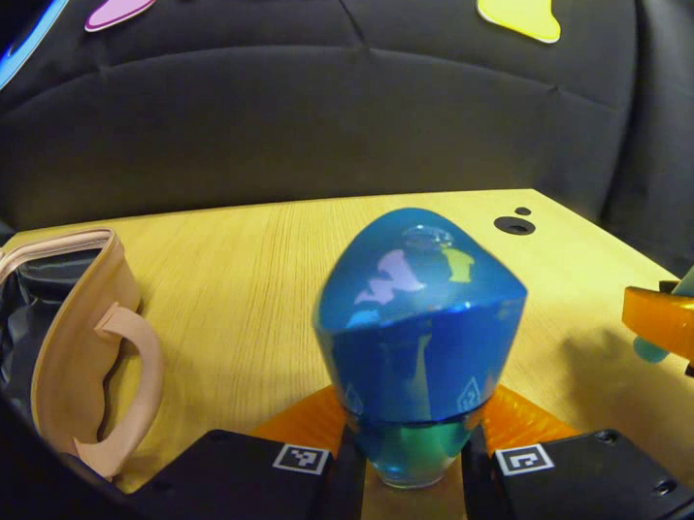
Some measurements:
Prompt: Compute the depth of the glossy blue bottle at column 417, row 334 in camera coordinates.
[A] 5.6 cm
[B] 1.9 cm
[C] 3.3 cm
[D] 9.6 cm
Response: A

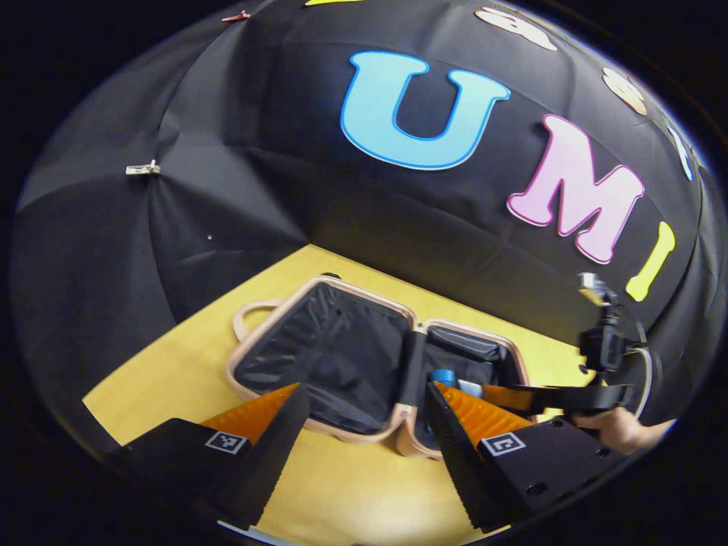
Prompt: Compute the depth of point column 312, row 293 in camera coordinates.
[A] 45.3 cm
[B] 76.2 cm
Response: A

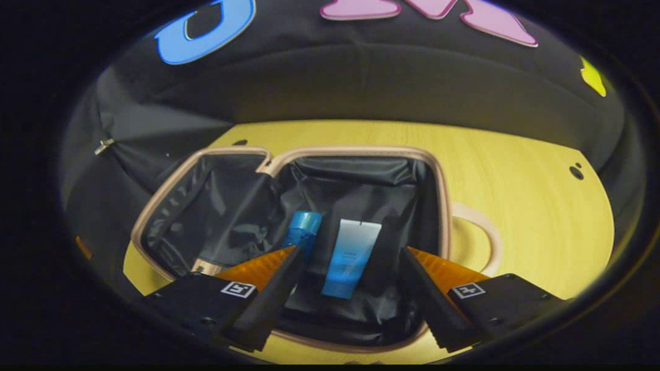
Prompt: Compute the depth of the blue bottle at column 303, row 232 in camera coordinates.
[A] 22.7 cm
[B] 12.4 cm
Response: A

